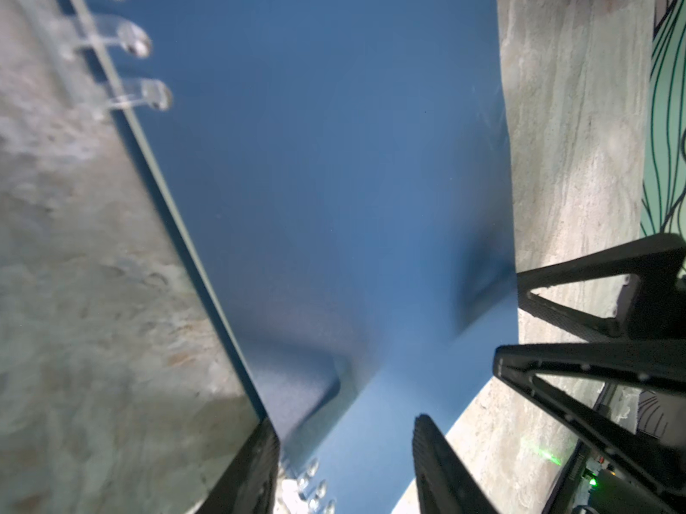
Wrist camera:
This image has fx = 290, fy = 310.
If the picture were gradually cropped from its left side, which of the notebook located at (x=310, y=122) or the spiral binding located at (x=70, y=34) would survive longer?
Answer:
The notebook.
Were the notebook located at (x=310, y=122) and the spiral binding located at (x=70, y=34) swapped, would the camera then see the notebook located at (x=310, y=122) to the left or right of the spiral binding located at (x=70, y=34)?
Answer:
Left.
